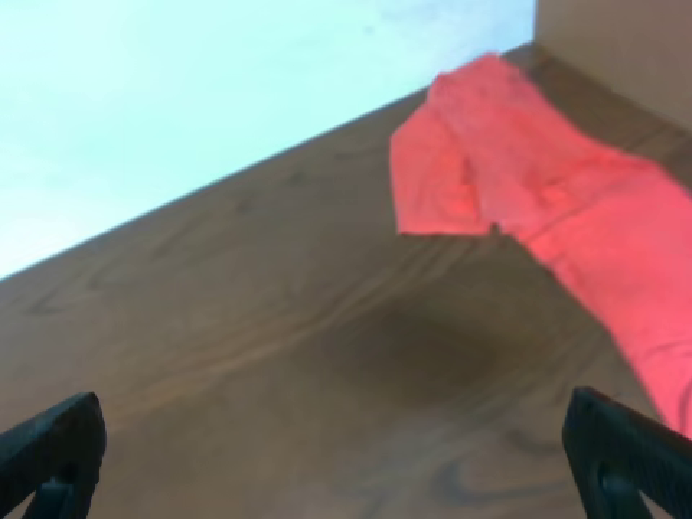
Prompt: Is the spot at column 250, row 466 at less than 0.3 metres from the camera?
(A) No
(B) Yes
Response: A

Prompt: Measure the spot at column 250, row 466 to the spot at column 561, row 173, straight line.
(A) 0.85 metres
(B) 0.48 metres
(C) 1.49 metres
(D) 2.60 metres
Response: B

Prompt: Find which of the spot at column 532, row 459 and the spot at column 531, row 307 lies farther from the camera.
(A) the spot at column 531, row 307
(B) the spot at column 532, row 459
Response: A

